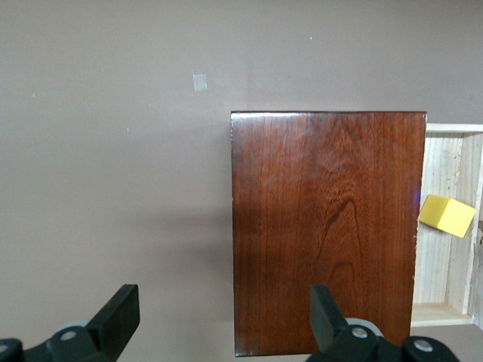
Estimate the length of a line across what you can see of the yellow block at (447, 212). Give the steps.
Physical size ≈ 5.2 cm
Edges: (440, 230), (453, 198)
Apparent size = √((453 - 440)² + (230 - 198)²) = 35 px
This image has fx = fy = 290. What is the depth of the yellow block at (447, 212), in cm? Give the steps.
Depth = focal length · physical size / apparent size = 290 · 5.2 / 35 = 43.1 cm
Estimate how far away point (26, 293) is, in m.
0.600
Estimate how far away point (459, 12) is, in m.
0.568
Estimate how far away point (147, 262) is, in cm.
60.4
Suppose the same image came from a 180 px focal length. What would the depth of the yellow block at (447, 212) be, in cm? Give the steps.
Depth = focal length · physical size / apparent size = 180 · 5.2 / 35 = 26.7 cm
